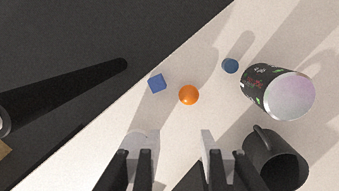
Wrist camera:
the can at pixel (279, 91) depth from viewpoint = 9.7in.
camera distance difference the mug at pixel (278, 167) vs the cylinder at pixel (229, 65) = 2.1in.
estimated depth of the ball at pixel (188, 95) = 12.9in.
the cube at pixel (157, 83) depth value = 13.2in.
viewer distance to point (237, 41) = 13.1in.
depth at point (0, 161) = 59.1in.
